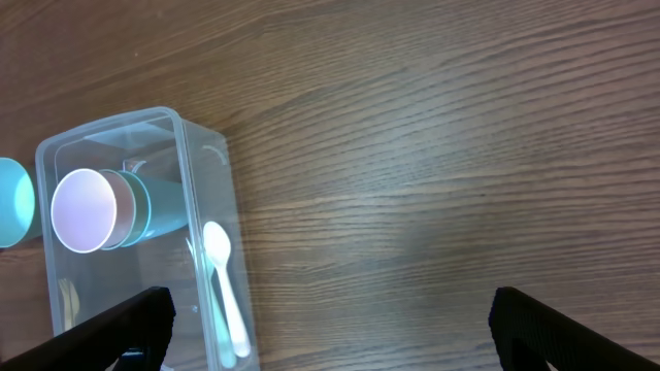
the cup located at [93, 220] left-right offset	0.209 m left
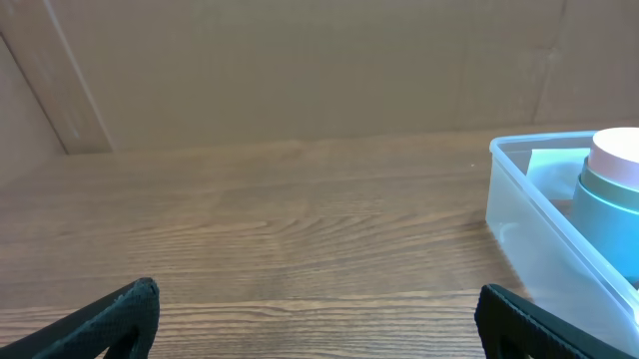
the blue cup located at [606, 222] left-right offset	0.230 m right
